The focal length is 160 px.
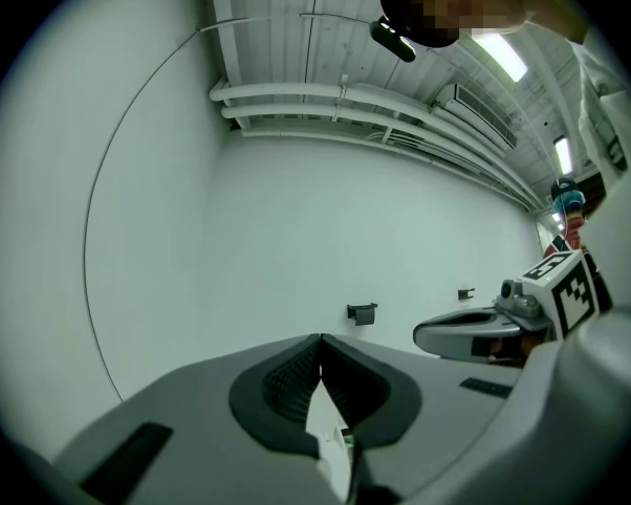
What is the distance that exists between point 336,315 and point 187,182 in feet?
4.464

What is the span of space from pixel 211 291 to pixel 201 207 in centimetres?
64.4

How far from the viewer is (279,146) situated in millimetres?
1310

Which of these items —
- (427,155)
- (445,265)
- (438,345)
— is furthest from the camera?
(427,155)

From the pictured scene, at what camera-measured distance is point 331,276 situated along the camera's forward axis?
1081 mm

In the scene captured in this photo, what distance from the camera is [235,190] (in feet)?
3.819

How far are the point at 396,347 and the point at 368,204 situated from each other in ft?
3.823

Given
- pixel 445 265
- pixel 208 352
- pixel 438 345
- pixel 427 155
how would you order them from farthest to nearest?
pixel 427 155, pixel 445 265, pixel 208 352, pixel 438 345

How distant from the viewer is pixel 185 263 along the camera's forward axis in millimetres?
859

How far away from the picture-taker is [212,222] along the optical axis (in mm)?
1083

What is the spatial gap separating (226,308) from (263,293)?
0.279 m

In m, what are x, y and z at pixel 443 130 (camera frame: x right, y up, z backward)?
(1.223, 1.193, -1.029)

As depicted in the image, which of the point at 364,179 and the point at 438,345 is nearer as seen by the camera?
the point at 438,345

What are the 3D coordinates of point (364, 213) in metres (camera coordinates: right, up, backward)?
(0.394, 0.321, -1.225)

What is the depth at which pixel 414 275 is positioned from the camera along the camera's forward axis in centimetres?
115.4

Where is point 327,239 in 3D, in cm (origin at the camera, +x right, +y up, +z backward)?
(8.7, 9.6, -114.0)

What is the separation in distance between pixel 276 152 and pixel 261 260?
3.273 feet

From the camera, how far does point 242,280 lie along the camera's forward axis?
1.014 meters

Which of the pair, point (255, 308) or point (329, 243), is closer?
point (255, 308)

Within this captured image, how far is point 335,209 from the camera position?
3.954ft

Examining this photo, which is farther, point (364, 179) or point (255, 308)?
point (364, 179)

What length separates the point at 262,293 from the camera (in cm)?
100.8

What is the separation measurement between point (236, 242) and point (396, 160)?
173.1 centimetres
